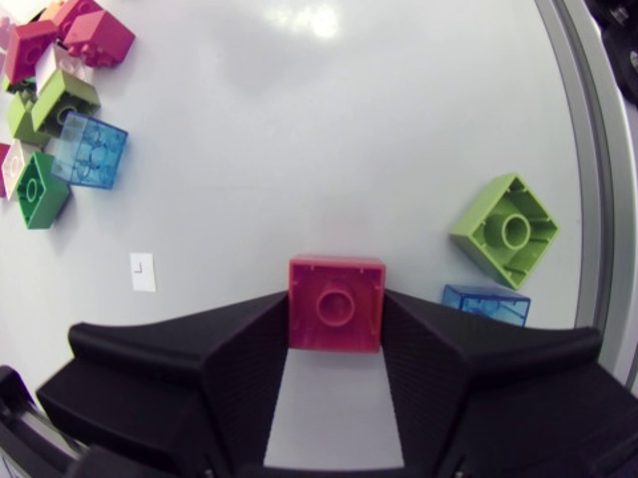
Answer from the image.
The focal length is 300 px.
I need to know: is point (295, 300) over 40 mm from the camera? Yep.
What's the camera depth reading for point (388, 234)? Maybe 118 mm.
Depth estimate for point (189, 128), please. 122 mm from the camera.
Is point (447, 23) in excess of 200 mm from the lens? Nope.
